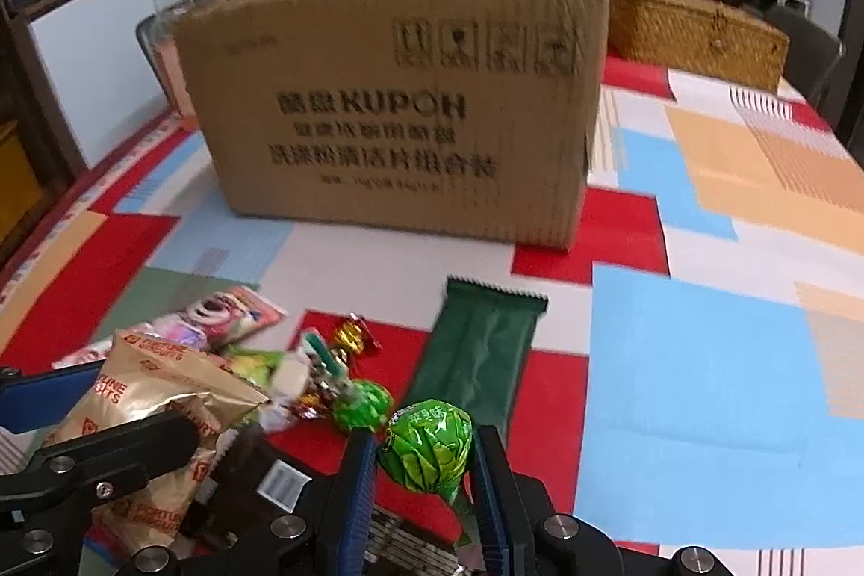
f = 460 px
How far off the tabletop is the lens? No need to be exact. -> 182 mm
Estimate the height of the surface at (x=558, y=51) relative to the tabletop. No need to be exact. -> 121 mm
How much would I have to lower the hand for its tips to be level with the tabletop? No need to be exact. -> 59 mm
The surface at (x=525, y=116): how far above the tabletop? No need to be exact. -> 86 mm
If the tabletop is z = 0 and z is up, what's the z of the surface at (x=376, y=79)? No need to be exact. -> 102 mm
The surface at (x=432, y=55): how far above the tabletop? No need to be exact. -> 114 mm
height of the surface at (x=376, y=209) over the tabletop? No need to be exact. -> 18 mm
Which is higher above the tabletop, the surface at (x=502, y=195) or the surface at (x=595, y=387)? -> The surface at (x=502, y=195)
